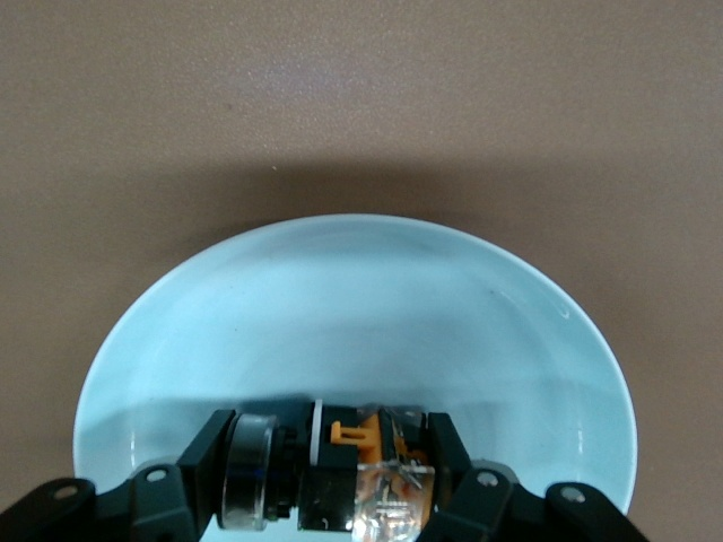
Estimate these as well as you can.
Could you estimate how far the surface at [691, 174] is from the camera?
13.3 cm.
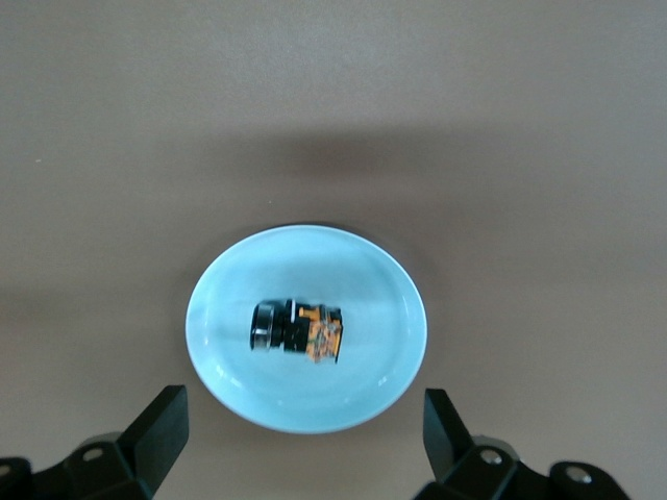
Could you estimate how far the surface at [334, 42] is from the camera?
25.5 cm.
